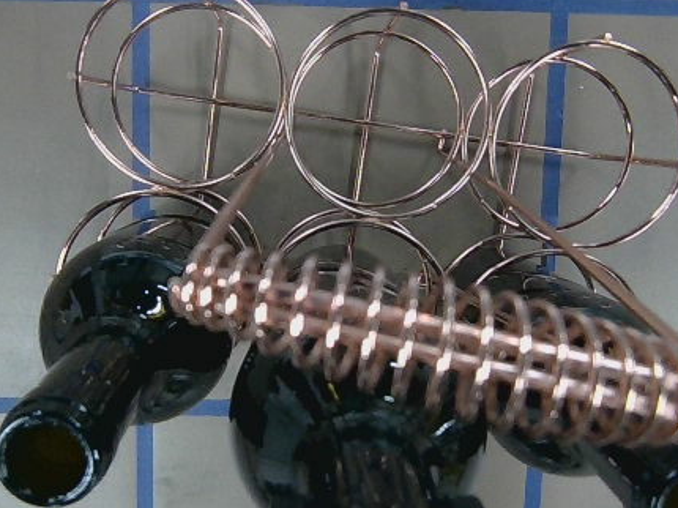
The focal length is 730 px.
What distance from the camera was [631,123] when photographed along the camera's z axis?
0.423m

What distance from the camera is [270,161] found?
41.0 centimetres

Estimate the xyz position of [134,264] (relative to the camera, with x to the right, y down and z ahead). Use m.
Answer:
(-0.073, 0.004, 0.259)

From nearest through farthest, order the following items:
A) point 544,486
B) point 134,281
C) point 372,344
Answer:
point 372,344 → point 134,281 → point 544,486

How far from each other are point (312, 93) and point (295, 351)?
0.877 feet

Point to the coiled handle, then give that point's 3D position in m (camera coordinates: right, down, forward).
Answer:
(447, 336), at (0.025, 0.019, 0.167)

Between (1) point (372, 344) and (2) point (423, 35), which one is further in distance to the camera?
(2) point (423, 35)

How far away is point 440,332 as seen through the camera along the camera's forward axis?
168 millimetres

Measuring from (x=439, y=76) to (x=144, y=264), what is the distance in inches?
8.97

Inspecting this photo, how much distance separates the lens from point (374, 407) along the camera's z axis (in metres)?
0.174

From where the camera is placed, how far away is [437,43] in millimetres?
415

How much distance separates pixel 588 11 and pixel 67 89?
298 millimetres

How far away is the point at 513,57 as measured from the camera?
1.372 feet

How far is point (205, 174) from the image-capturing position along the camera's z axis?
416mm

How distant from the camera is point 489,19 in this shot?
41.5 cm

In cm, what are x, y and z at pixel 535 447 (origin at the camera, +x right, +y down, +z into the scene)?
(7.2, 7.1, 26.6)

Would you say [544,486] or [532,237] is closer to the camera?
[532,237]

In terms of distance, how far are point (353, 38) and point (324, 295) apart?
276 millimetres
